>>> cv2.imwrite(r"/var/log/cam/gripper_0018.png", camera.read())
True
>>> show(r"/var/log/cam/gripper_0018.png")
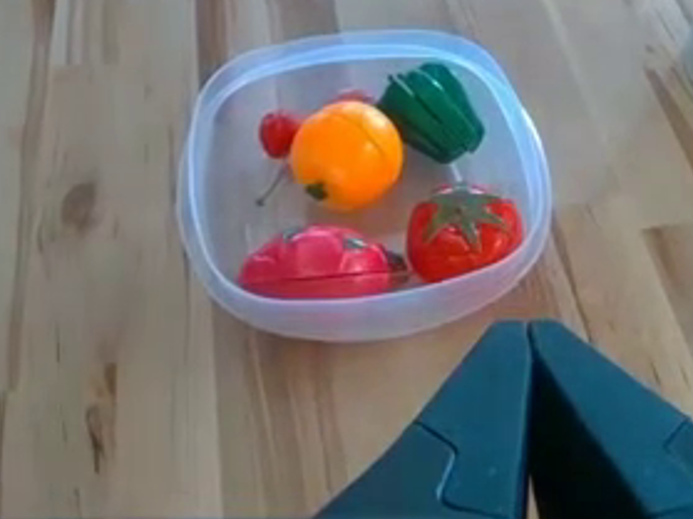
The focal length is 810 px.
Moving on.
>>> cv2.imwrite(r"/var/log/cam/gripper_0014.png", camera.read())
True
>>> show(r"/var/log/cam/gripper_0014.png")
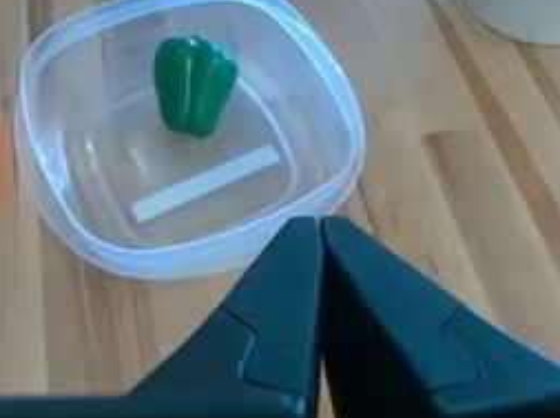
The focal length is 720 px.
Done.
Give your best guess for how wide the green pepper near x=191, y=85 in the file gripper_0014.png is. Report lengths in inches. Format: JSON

{"value_in": 1.8}

